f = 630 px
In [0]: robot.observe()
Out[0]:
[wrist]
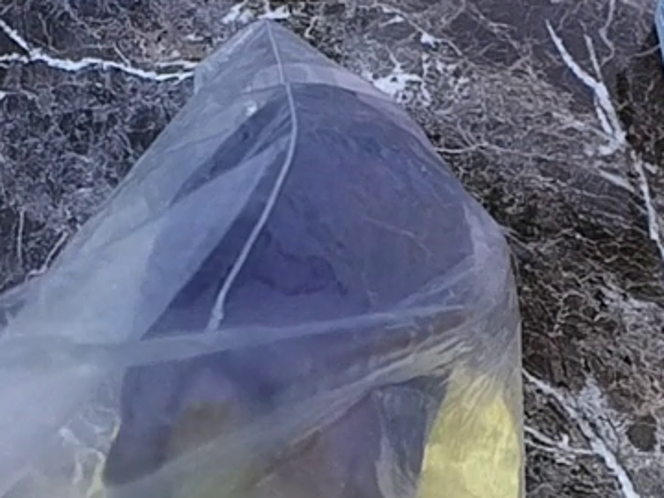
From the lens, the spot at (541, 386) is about 287 millimetres away.
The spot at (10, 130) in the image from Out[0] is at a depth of 407 millimetres.
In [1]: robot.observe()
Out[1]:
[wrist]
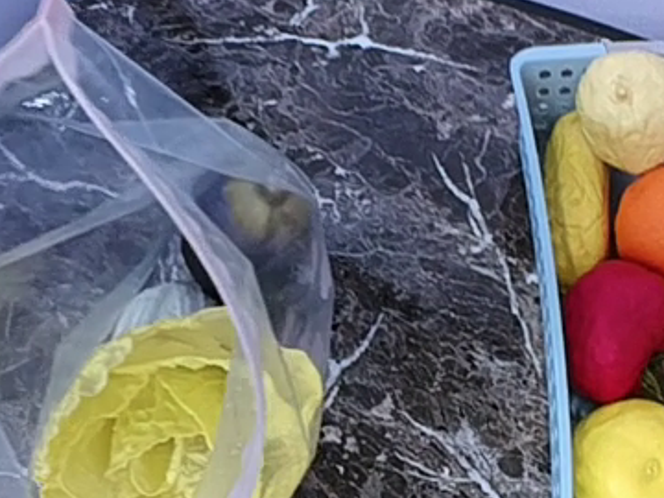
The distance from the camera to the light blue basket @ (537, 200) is 323 millimetres.
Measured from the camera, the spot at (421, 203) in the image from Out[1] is 432 millimetres away.
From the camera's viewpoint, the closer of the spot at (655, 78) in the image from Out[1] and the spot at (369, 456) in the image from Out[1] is the spot at (655, 78) in the image from Out[1].
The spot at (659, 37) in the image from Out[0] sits 299 millimetres from the camera.
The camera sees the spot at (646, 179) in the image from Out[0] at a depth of 294 millimetres.
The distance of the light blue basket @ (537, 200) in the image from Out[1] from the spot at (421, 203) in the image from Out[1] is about 119 millimetres.
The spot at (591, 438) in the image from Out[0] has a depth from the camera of 275 millimetres.
